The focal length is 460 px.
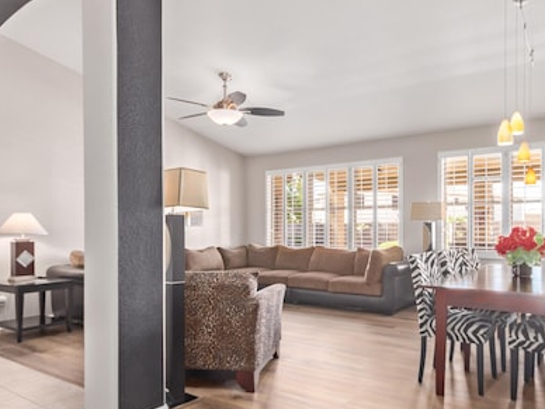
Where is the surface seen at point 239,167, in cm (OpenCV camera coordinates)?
(-66, -77, 963)

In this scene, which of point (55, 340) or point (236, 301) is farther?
point (55, 340)

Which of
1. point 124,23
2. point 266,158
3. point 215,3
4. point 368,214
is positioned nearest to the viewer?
point 124,23

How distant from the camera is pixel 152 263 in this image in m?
2.95

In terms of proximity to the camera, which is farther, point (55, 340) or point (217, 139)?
point (217, 139)

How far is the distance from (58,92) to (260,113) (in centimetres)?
306

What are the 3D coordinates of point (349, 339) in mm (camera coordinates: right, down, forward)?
(828, 1440, 4869)

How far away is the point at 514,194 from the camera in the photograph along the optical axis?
6150mm

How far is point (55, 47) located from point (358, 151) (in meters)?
4.83

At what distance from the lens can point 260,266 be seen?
854cm

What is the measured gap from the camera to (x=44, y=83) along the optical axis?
644 cm

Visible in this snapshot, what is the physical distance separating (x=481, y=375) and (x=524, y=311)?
2.00ft

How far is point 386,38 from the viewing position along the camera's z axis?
4707mm

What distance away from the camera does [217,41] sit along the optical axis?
5371 mm

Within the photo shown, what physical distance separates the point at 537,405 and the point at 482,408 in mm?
402

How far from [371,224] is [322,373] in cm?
442

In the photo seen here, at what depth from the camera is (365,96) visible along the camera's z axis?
620 cm

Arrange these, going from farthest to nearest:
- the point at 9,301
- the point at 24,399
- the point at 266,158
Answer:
1. the point at 266,158
2. the point at 9,301
3. the point at 24,399

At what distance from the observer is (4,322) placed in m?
5.83

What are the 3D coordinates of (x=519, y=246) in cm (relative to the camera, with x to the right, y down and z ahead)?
(200, 34, 355)

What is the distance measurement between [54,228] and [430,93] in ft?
17.5

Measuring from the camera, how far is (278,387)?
3493 millimetres

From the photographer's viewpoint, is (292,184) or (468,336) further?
(292,184)
